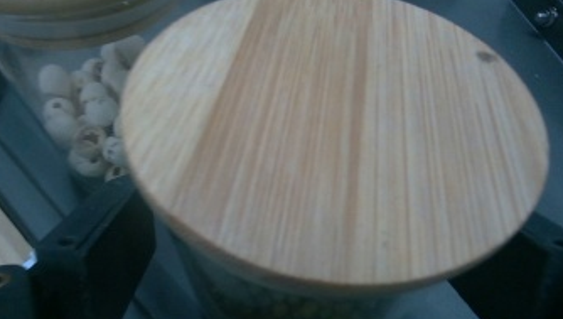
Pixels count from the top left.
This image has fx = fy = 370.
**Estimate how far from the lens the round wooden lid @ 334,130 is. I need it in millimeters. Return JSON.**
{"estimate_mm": 57}

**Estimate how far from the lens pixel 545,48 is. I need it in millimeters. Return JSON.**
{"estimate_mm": 235}

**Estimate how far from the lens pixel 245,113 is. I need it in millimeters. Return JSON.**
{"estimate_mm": 58}

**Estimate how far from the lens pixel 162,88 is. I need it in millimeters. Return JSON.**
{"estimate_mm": 60}

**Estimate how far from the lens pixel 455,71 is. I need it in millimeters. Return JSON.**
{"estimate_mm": 68}

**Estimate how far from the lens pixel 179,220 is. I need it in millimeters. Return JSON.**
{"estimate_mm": 40}

